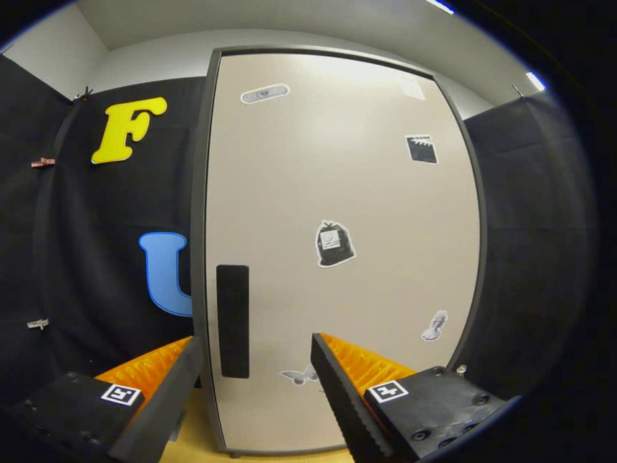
> What's the distance to the shoe cabinet door seen at x=360, y=206 from the camera position?
[a] 420 millimeters
[b] 248 millimeters
[c] 87 millimeters
[d] 147 millimeters
[b]
> How far is the spot at x=178, y=230 from where the picture was taken?
[a] 656 millimeters
[b] 374 millimeters
[a]
> Which object has the greater depth, the spot at x=213, y=289 or the spot at x=171, y=268?
[a] the spot at x=171, y=268
[b] the spot at x=213, y=289
[a]
> Which one's further back, the spot at x=77, y=343 or the spot at x=270, y=161?
[a] the spot at x=270, y=161
[b] the spot at x=77, y=343
[b]
> Let me know the depth of the spot at x=70, y=177.
[a] 802 millimeters
[b] 322 millimeters
[c] 508 millimeters
[c]
> How distant is the shoe cabinet door seen at x=360, y=206 from the spot at x=213, y=289?
[a] 74 millimeters
[b] 284 millimeters
[c] 181 millimeters
[d] 116 millimeters
[c]
> Tell me the distance from the camera to the spot at x=174, y=104.
[a] 638 millimeters
[b] 146 millimeters
[c] 305 millimeters
[a]
> Please give distance of the spot at x=178, y=230 from the spot at x=171, y=268.
[a] 141 millimeters
[b] 98 millimeters
[a]
